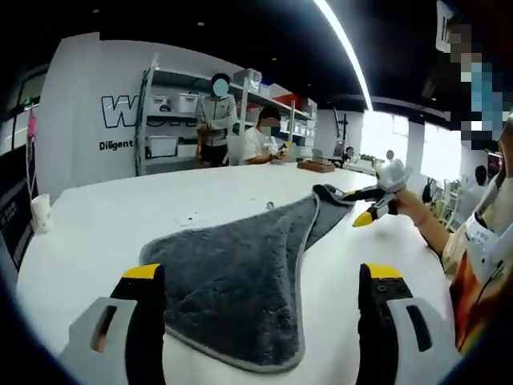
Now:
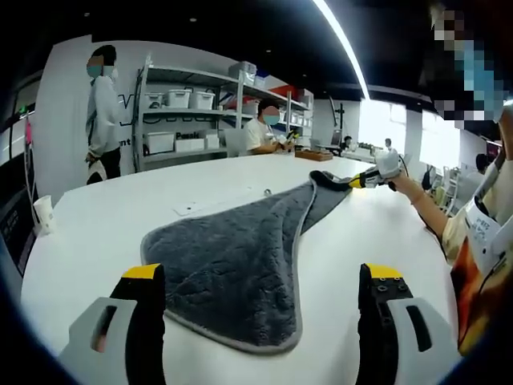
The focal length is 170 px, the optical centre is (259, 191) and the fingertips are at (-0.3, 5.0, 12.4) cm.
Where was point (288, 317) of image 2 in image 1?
[291, 338]
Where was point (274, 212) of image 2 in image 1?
[278, 229]
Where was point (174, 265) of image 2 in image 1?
[175, 280]
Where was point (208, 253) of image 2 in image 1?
[210, 269]
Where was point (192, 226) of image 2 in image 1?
[194, 238]
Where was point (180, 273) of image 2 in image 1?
[182, 288]
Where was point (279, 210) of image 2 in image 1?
[283, 226]
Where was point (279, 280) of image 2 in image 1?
[283, 300]
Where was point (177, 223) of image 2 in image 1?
[178, 234]
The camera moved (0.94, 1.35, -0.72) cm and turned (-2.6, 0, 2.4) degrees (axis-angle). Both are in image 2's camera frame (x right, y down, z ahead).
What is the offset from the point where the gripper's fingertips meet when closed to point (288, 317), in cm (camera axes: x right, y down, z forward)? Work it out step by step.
In image 1: (291, 338)
Lens distortion: too large to triangulate
Estimated depth: about 14.0 cm
Right of the camera: about 3.0 cm
Down from the camera: about 13.2 cm
Offset = (right, down, depth) - fingertips = (3.0, 13.2, 14.0) - (-0.3, 5.0, 12.4) = (3.3, 8.2, 1.6) cm
Between the fingers? no
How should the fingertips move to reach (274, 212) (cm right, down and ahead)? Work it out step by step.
In image 1: (278, 229)
Lens distortion: small
Without the rotation = (278, 229) rotated by (2.6, 0, -2.4) degrees = (279, 220)
Parallax in y = 220 - 212 = 8 px, too small to triangulate
Estimated depth: about 37.1 cm
Right of the camera = (x - centre x) * depth / focal length = (274 - 259) * 37.1 / 170 = 3.3 cm
Down from the camera = (y - centre y) * depth / focal length = (212 - 191) * 37.1 / 170 = 4.6 cm
Offset = (right, down, depth) - fingertips = (3.3, 4.6, 37.1) - (-0.3, 5.0, 12.4) = (3.6, -0.4, 24.7) cm
Between the fingers? no
